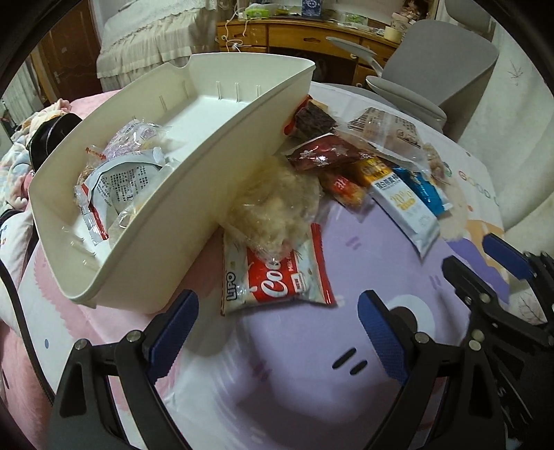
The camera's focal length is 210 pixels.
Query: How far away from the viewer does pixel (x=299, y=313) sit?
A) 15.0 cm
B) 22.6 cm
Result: A
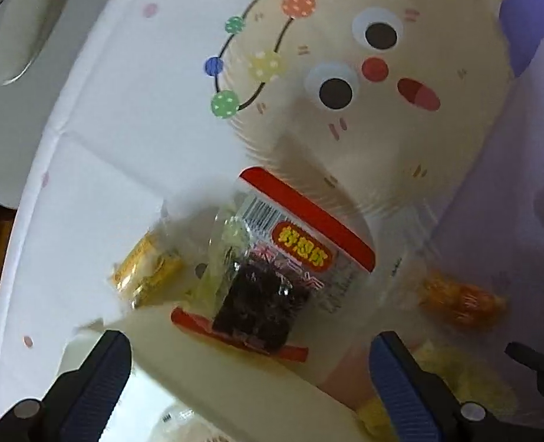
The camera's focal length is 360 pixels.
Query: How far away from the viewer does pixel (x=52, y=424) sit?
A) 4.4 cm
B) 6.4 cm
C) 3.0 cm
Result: B
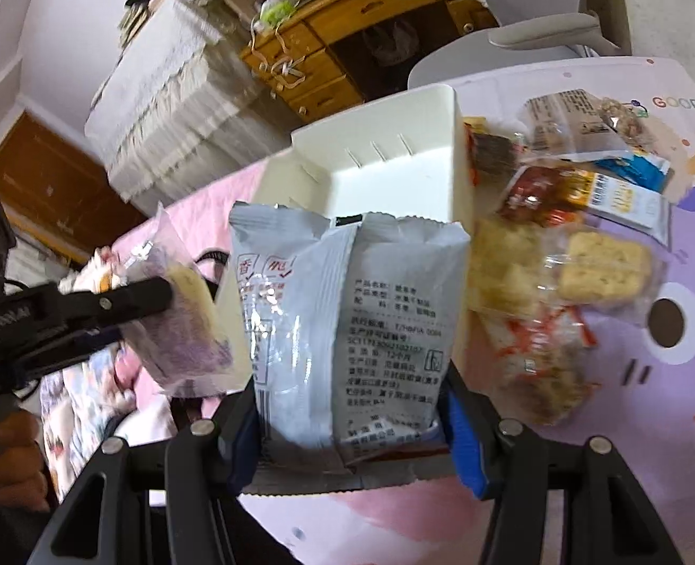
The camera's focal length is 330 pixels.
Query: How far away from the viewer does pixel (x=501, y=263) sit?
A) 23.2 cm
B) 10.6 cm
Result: A
